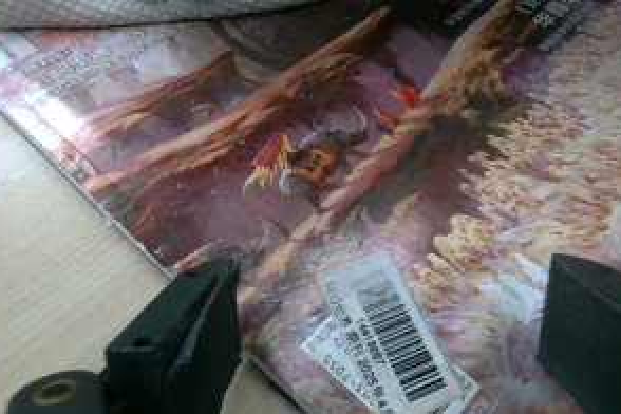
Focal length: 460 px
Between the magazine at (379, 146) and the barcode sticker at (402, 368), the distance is 0.066 meters.
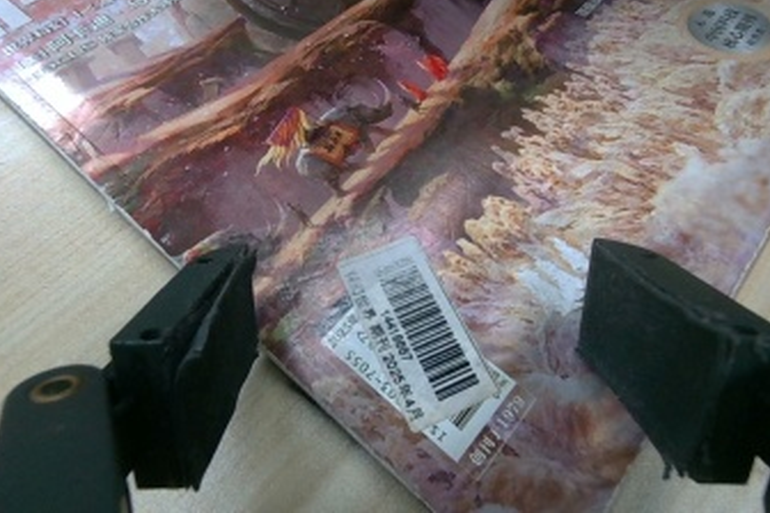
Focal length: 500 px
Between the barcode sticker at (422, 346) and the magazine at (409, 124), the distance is 0.062 meters.
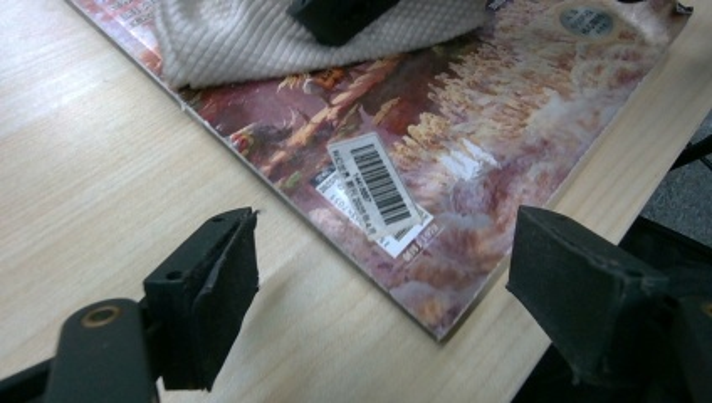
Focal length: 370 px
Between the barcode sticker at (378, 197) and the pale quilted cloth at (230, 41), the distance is 0.082 meters.
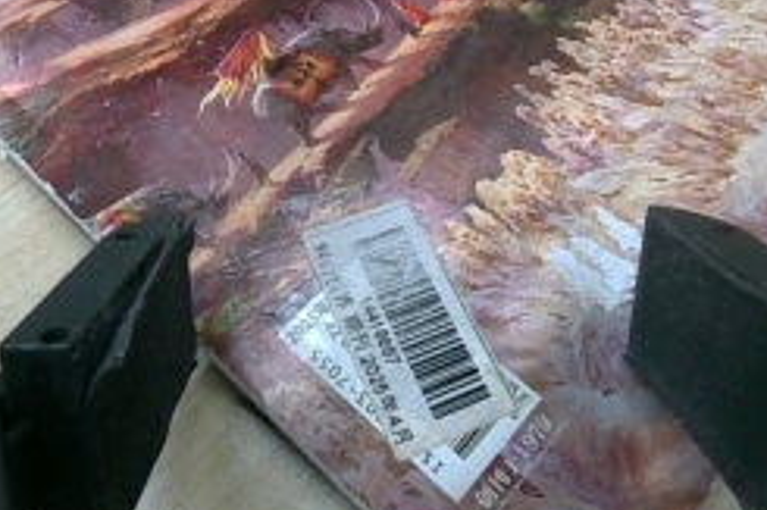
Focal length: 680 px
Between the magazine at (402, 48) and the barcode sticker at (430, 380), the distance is 0.068 meters.
